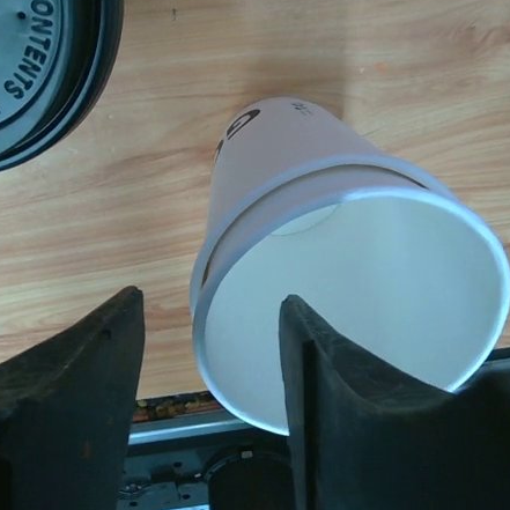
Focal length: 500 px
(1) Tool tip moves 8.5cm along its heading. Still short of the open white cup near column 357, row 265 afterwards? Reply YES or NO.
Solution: NO
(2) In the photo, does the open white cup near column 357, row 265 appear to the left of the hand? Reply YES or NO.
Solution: NO
